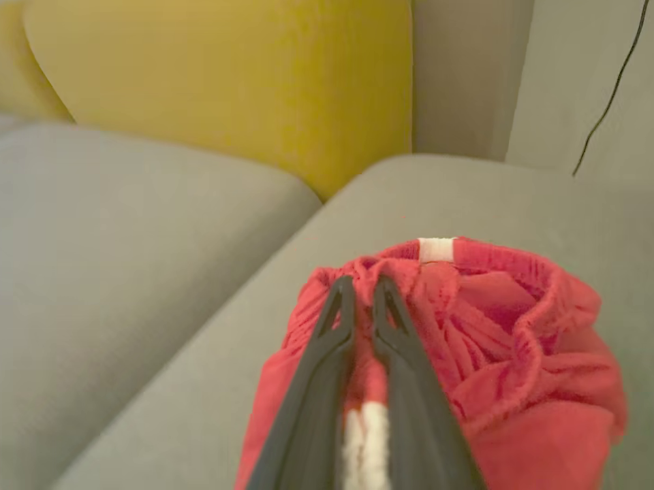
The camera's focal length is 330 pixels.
Euclidean distance the surface at (477, 149) to the surface at (105, 114) ... 99 centimeters.
the surface at (642, 158) camera distance ... 76 centimeters.
how much farther the surface at (544, 145) is than the surface at (232, 272) ... 38 centimeters.
distance camera to the surface at (477, 149) ... 75 centimeters.
depth of the surface at (105, 114) ... 97 centimeters.
which nearer the surface at (634, 159) or the surface at (189, 226) ... The surface at (189, 226).
